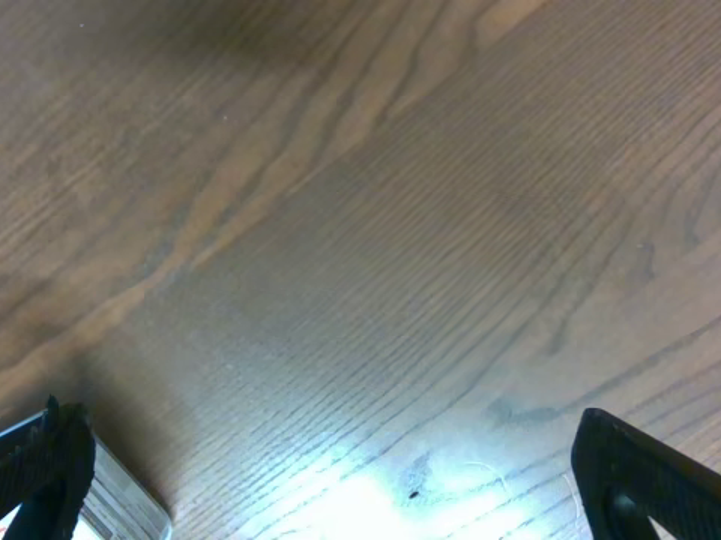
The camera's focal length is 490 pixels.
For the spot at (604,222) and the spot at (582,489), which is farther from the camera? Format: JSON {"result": "spot at (604,222)"}
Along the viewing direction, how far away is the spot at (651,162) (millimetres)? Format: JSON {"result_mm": 310}
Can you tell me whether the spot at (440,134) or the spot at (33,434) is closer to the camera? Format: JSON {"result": "spot at (33,434)"}
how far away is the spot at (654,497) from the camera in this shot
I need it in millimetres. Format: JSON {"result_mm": 76}
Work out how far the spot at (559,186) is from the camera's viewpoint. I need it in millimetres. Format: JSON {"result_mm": 307}
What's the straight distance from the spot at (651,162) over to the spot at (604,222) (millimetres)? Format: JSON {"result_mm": 47}
